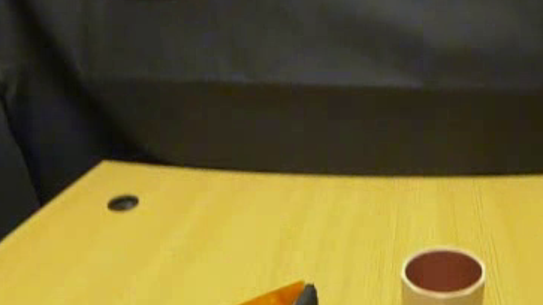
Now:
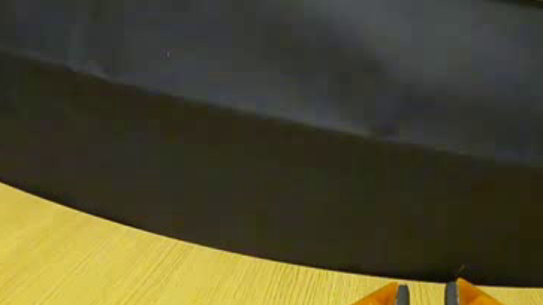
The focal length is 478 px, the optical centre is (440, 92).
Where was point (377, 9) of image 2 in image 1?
[412, 7]
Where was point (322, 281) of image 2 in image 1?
[409, 190]
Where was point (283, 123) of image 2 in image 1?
[369, 86]
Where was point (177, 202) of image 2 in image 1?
[309, 149]
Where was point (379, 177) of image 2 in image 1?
[435, 110]
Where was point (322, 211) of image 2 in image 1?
[404, 137]
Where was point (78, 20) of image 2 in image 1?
[215, 46]
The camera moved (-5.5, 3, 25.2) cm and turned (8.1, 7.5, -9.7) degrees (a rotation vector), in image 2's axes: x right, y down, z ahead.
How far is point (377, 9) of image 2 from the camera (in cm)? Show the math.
Match in image 1: (412, 7)
Lens distortion: too large to triangulate
Depth by eye ~ 41.1 cm
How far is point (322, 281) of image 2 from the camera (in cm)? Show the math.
Match in image 1: (409, 190)
Lens distortion: too large to triangulate
Depth by eye ~ 40.4 cm
